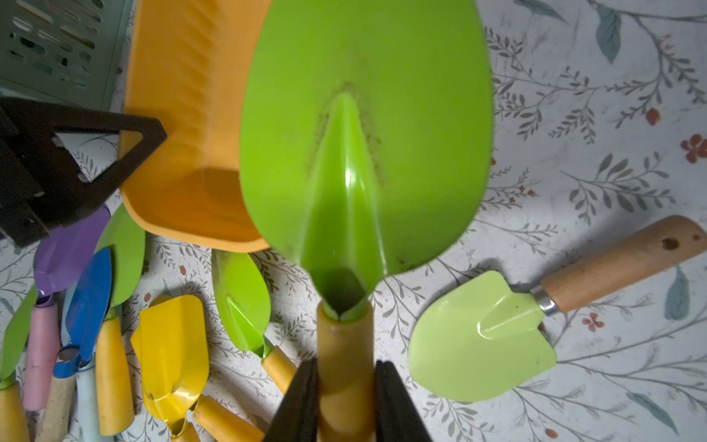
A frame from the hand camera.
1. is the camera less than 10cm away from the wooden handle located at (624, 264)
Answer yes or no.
No.
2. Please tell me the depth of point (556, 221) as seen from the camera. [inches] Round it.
~8in.
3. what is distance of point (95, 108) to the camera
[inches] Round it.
~11in.
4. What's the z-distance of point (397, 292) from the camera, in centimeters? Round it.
~22cm.
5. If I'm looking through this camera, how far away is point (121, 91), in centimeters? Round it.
~28cm.
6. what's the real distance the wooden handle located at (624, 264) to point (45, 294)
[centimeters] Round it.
~49cm.
